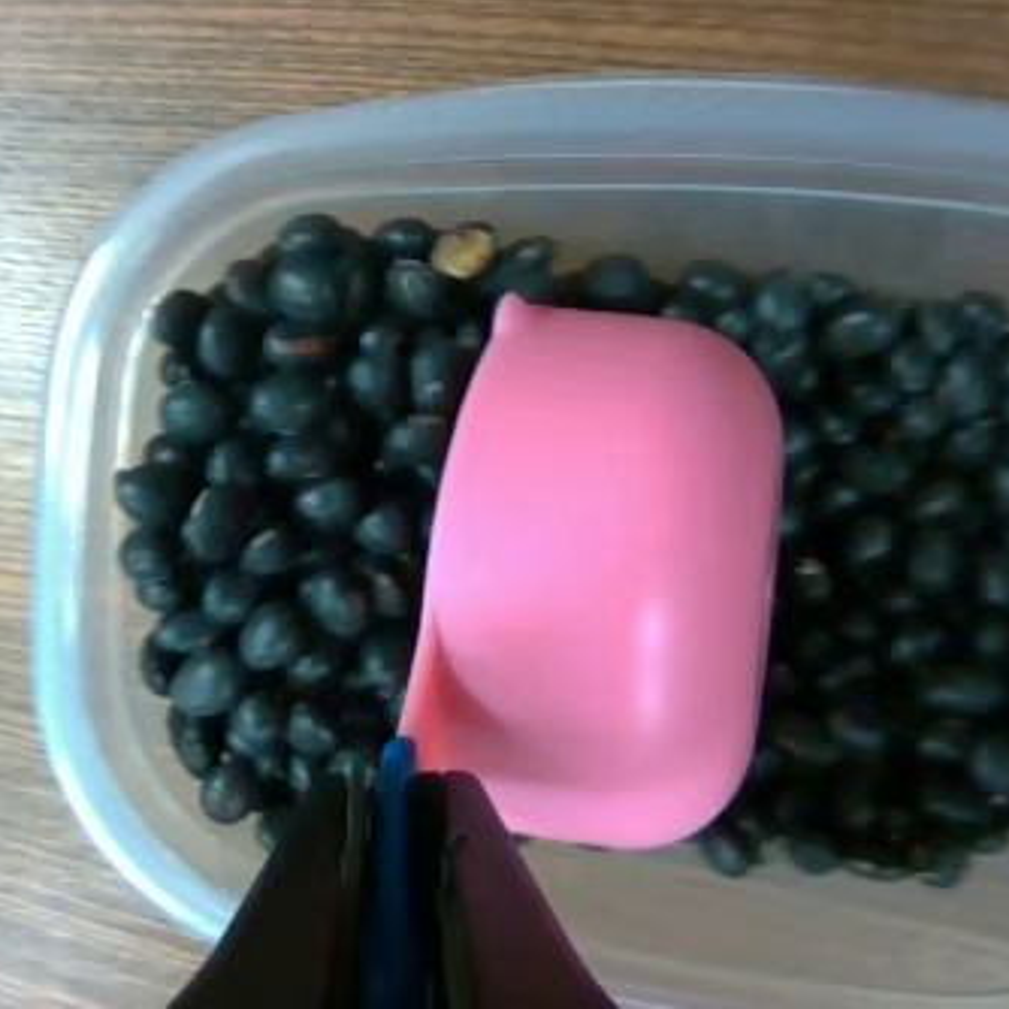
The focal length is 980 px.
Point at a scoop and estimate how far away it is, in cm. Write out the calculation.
Position in the image: (584, 681)
Edge pixels: (559, 839), (645, 318)
Span in the image = sqrt((645 - 559)**2 + (839 - 318)**2) = 528 px
True span ~ 7.2 cm
Depth = focal length * true span / span in the image = 980 * 7.2 / 528 = 13.4 cm
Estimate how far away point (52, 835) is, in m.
0.224
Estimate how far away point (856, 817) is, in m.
0.143
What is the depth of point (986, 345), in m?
0.146
